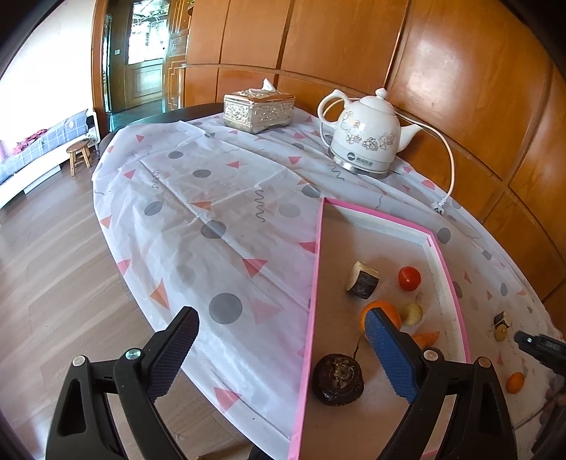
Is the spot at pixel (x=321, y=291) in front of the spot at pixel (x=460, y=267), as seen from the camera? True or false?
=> True.
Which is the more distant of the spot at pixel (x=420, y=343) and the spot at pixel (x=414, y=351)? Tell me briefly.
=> The spot at pixel (x=420, y=343), by depth.
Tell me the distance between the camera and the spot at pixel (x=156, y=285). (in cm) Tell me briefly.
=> Estimated at 20.9cm.
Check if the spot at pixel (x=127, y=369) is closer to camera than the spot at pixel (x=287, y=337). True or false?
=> True.
